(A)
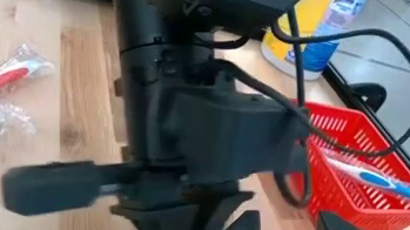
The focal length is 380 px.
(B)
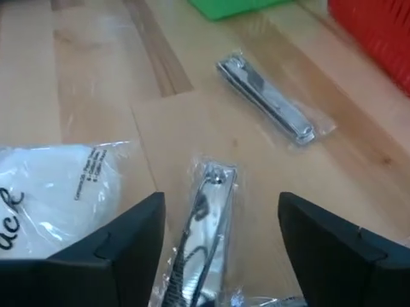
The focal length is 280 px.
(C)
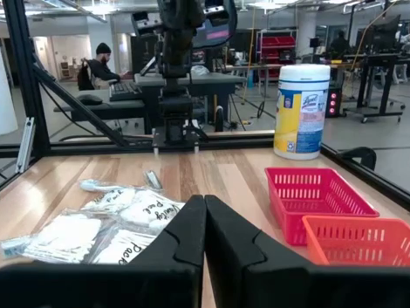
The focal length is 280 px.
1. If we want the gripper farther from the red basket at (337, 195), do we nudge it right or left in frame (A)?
left
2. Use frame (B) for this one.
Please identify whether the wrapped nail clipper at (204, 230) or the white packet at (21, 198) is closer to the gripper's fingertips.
the wrapped nail clipper
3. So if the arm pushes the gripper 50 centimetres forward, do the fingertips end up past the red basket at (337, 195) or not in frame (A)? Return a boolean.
true
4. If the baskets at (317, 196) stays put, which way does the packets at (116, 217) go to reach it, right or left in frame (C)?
right
